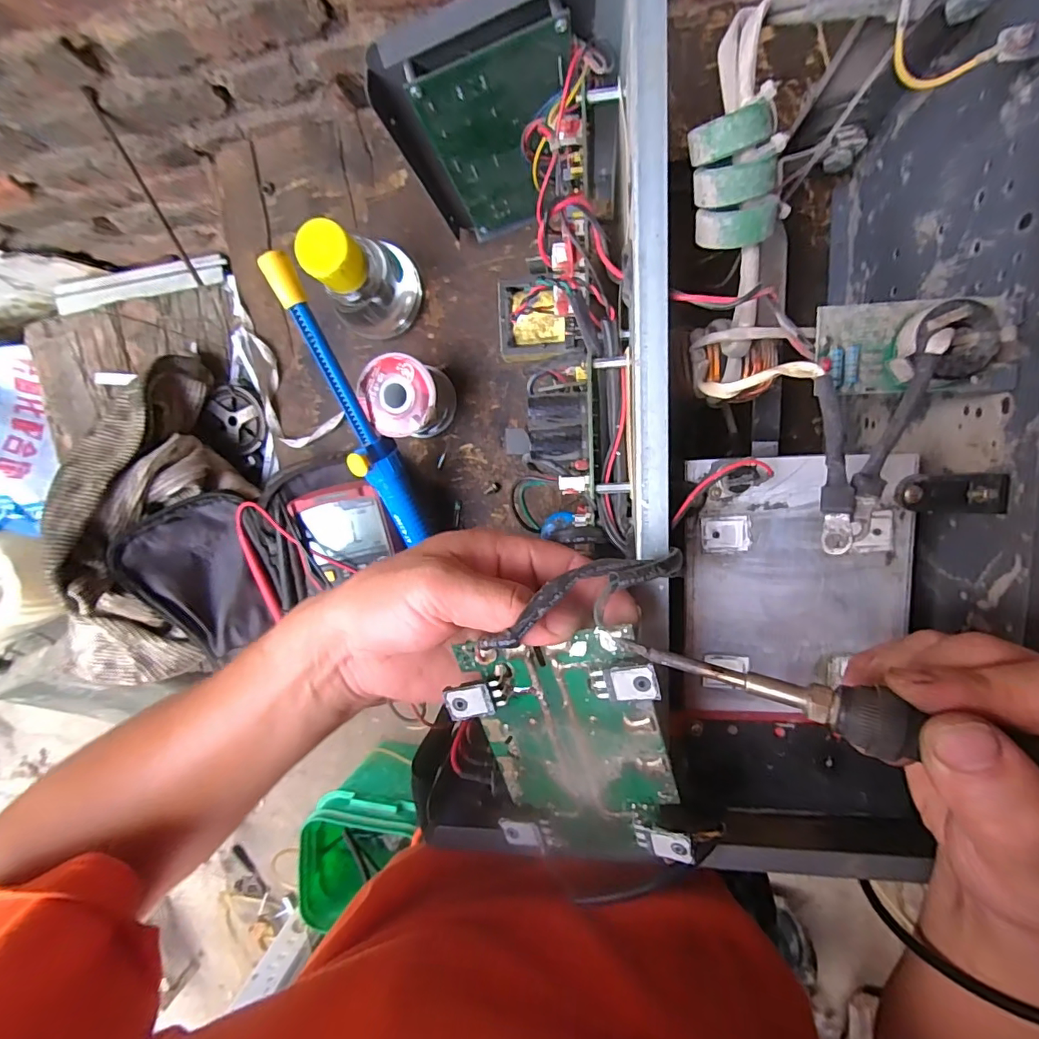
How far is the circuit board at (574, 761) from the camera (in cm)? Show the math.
Edges: (586, 629), (632, 856)
True span ≈ 10.6 cm
Span in the image = √((632 − 586)² + (856 − 629)²) = 232 px
Focal length ≈ 500 px
Distance from the camera = focal length × true span ÷ span in the image = 500 × 10.6 ÷ 232 = 22.8 cm
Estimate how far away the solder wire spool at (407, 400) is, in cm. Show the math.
Edges: (357, 395), (456, 395)
True span ≈ 8.3 cm
Span in the image = 456 − 357 = 99 px
Distance from the camera = focal length × true span ÷ span in the image = 500 × 8.3 ÷ 99 = 41.9 cm
